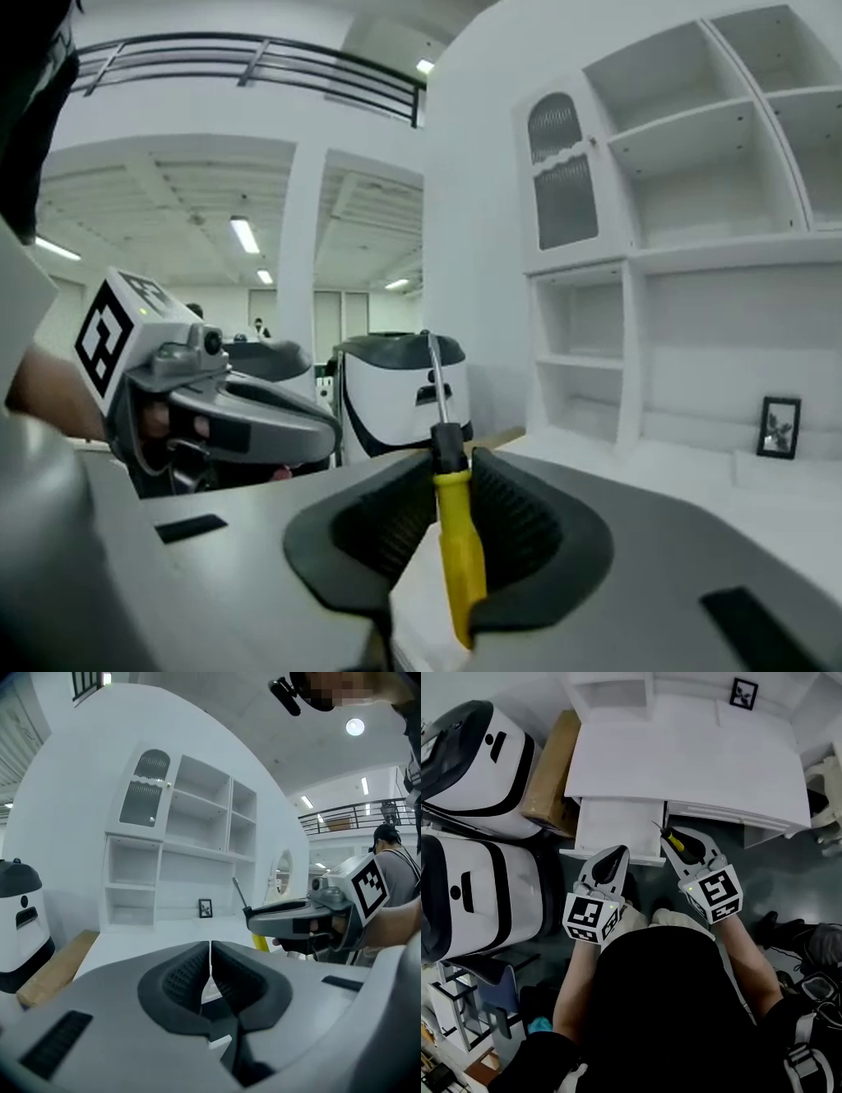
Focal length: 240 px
* **the spot at pixel column 419, row 110 behind the screwdriver located at column 452, row 534 (depth):** 1946 mm.
* **point-to-point distance the spot at pixel column 525, row 439–the screwdriver located at column 452, row 534:** 707 mm.
* **the spot at pixel column 519, row 117 z distance from camera:** 661 mm.
* **depth at the spot at pixel column 604, row 189:** 453 mm.
* **the spot at pixel column 364, row 370 range from camera:** 979 mm.
* **the spot at pixel column 353, row 268 vs the spot at pixel column 525, row 439 nearer:** The spot at pixel column 525, row 439.
